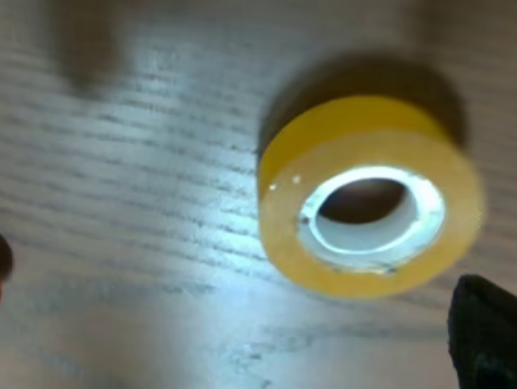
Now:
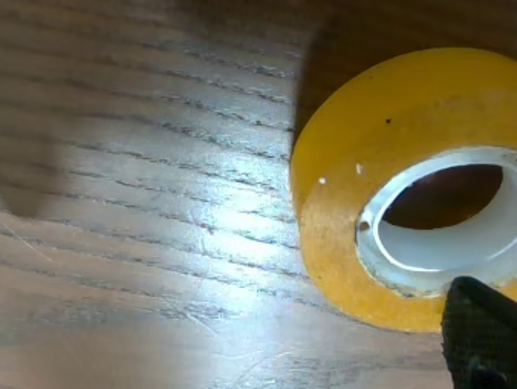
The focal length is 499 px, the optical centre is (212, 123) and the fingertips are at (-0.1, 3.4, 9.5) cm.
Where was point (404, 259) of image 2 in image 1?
[334, 244]
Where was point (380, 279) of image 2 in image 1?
[316, 259]
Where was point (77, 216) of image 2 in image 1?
[101, 213]
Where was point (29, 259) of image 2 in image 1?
[64, 245]
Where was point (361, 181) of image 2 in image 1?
[298, 188]
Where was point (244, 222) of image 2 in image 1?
[225, 219]
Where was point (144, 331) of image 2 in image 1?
[150, 303]
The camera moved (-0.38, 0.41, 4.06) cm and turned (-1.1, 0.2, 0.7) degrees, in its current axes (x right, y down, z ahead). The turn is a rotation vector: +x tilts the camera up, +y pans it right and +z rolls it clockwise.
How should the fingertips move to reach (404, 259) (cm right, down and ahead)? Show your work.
In image 1: (334, 244)
Lens distortion: small
With the camera's turn undone = (334, 244) rotated by (1.1, -0.2, -0.7) degrees = (333, 232)
Parallax in x = 333 − 404 = -71 px
Pixels from centre = 333 − 212 = 121 px
Depth = (focal length × move right − pixels from centre × move ahead) / parallax = (499 × (-0.38) − 121 × 4.06) / (-71) = (-189.62 − 491.26) / (-71) = -680.88 / (-71) = 9.6 cm
Right of the camera = (x − centre x) × depth / focal length = (404 − 212) × 9.6 / 499 = 3.7 cm
Down from the camera = (y − centre y) × depth / focal length = (259 − 123) × 9.6 / 499 = 2.6 cm
From the fingertips = (right, down, depth) − fingertips = (3.7, 2.6, 9.6) − (-0.1, 3.4, 9.5) = (3.8, -0.8, 0.1) cm
Between the fingers? maybe
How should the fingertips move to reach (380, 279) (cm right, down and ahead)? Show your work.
In image 1: (316, 259)
Lens distortion: small
With the camera's turn undone = (316, 259) rotated by (1.1, -0.2, -0.7) degrees = (315, 247)
Parallax in x = 315 − 380 = -65 px
Pixels from centre = 315 − 212 = 103 px
Depth = (focal length × move right − pixels from centre × move ahead) / parallax = (499 × (-0.38) − 103 × 4.06) / (-65) = (-189.62 − 418.18) / (-65) = -607.8 / (-65) = 9.4 cm
Right of the camera = (x − centre x) × depth / focal length = (380 − 212) × 9.4 / 499 = 3.2 cm
Down from the camera = (y − centre y) × depth / focal length = (279 − 123) × 9.4 / 499 = 2.9 cm
From the fingertips = (right, down, depth) − fingertips = (3.2, 2.9, 9.4) − (-0.1, 3.4, 9.5) = (3.3, -0.5, -0.1) cm
Between the fingers? maybe
